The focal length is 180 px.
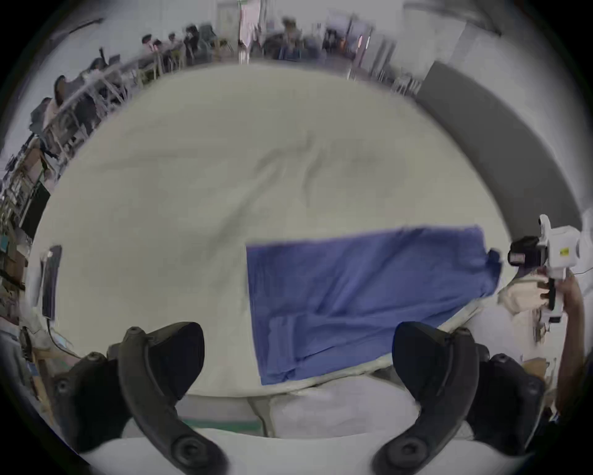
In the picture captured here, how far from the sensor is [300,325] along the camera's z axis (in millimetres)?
194

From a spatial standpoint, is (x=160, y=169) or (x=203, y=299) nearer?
(x=203, y=299)

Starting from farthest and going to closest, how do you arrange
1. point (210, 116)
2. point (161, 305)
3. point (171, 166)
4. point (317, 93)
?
point (317, 93)
point (210, 116)
point (171, 166)
point (161, 305)

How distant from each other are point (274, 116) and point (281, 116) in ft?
0.061

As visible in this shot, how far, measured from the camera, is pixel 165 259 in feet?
0.639

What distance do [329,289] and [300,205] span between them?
132 mm

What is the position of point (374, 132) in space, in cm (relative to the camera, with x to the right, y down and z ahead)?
(23.7, -32.3, 44.3)

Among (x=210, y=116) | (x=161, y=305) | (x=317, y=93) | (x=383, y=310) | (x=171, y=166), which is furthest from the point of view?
(x=317, y=93)

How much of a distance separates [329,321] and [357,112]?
64.9 cm

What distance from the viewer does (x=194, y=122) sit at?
33.9 centimetres

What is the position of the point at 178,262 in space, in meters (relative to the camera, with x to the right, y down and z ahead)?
(-0.156, 0.032, 0.198)

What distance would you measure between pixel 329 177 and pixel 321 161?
0.043 meters

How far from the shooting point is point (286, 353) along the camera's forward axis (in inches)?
6.94

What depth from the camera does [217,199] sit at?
0.813 feet

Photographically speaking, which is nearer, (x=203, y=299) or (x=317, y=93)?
(x=203, y=299)

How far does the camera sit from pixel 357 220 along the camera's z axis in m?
0.275

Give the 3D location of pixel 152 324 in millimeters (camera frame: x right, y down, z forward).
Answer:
(-182, 109, 154)

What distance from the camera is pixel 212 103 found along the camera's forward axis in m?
0.395

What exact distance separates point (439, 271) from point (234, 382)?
0.368m

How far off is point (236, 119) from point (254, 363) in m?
0.487

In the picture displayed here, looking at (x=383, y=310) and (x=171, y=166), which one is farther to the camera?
(x=171, y=166)

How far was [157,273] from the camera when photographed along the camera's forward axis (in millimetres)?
184

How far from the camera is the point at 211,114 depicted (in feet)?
1.185
